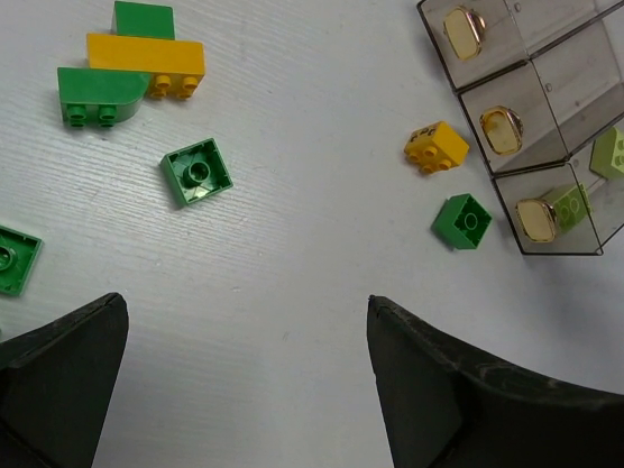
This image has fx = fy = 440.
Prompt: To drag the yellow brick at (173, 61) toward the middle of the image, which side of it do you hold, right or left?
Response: right

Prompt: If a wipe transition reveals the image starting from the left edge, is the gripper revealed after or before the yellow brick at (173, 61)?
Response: after

